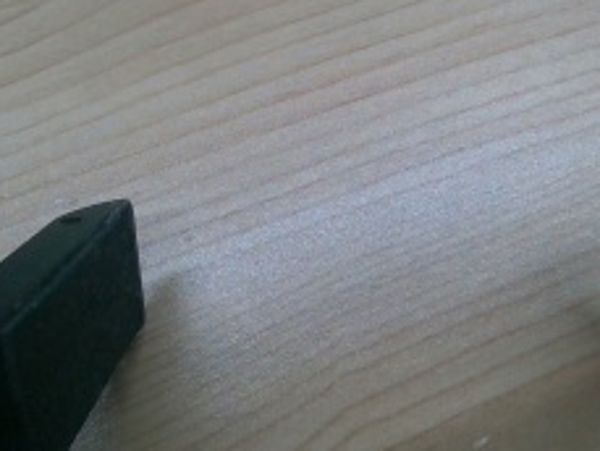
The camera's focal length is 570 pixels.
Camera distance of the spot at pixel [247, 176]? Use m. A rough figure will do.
0.12m
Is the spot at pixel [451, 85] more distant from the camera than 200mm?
no
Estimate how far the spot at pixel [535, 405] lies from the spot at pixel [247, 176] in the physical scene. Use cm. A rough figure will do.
7cm
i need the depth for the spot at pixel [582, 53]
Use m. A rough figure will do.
0.13m
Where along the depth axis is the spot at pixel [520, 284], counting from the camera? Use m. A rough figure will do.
0.11m
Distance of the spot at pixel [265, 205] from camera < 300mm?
yes
